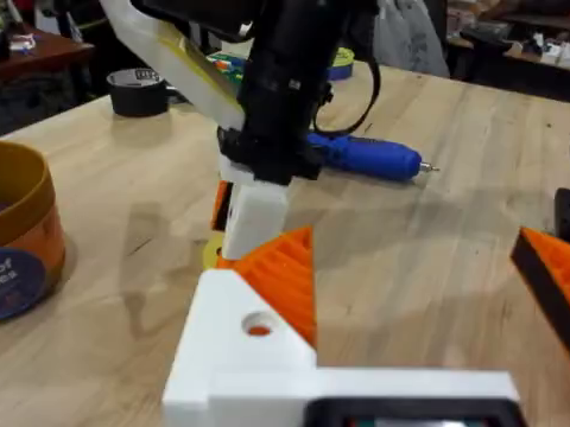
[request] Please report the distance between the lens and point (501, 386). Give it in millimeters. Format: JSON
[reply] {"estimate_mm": 99}
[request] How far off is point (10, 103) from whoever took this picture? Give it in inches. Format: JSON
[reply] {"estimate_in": 121.1}
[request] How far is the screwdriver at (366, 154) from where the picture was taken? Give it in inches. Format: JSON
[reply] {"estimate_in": 21.3}
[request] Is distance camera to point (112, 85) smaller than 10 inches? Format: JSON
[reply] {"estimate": false}
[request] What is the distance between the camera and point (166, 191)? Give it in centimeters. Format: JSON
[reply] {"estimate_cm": 52.0}
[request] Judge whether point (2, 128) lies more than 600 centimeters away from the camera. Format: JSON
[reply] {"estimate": false}
